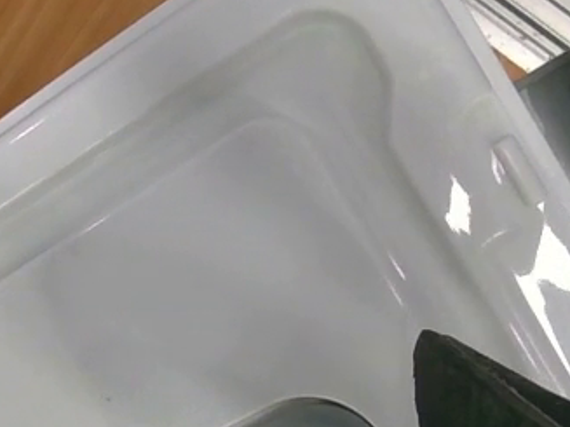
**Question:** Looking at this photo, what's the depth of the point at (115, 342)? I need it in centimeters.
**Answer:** 16.7 centimeters

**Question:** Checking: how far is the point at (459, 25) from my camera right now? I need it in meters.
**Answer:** 0.160 meters

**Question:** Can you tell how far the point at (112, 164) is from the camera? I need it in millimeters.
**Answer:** 164 millimeters

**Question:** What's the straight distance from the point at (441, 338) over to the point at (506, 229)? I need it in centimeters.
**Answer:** 3.2 centimeters

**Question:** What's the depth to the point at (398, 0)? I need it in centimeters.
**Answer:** 15.9 centimeters

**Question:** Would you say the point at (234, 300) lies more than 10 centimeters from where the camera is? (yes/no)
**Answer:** Yes

